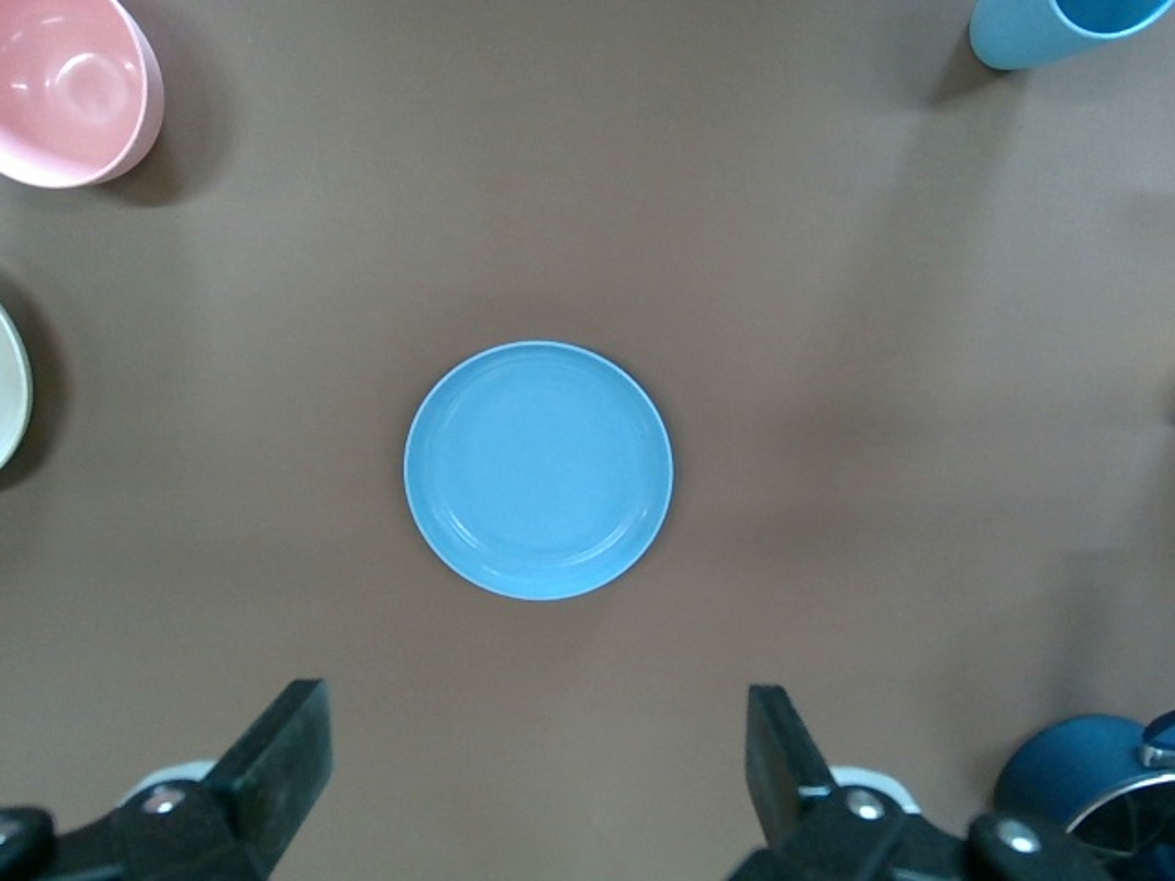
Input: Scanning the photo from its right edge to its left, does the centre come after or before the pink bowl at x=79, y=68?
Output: before
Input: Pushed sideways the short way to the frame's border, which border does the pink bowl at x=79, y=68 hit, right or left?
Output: left
